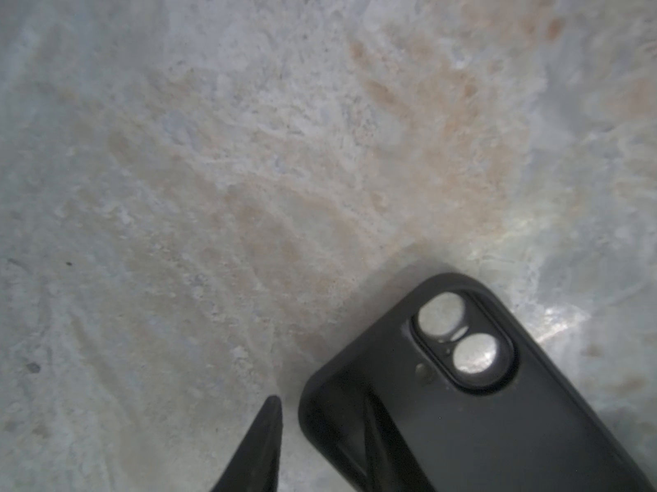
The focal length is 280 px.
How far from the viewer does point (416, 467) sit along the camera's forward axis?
6.3cm

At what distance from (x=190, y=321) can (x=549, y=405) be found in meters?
0.13

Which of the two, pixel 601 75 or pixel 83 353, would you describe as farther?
pixel 83 353

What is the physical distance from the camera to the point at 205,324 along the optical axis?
0.321 feet

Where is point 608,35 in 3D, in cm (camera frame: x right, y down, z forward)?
(7.8, -5.5, 8.1)

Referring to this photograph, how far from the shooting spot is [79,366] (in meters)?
0.10

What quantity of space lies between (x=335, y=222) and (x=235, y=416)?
7.8 cm

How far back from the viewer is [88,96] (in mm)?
89

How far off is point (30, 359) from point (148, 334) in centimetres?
5.1

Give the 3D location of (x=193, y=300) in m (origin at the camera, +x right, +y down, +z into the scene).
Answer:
(-0.049, 0.018, 0.097)

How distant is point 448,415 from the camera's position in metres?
0.10

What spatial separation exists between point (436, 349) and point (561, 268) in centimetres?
4.6

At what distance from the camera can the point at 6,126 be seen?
92 millimetres

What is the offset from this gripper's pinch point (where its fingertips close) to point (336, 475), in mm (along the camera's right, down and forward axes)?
(6, 29, 11)

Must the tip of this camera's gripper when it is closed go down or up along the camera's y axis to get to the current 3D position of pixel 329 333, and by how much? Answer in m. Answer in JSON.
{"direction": "up", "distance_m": 0.024}

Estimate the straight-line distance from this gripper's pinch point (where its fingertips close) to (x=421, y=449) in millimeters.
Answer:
40

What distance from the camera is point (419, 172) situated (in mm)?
88

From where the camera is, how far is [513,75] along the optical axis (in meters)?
0.08

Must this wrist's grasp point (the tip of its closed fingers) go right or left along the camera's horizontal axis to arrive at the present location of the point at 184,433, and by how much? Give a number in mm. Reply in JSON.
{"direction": "left", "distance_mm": 53}

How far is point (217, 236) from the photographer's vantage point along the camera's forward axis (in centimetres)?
9.3

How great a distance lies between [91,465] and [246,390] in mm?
76

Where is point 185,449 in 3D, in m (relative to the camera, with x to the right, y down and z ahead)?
(-0.057, 0.075, 0.105)

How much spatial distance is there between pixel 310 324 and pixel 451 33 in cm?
9.5
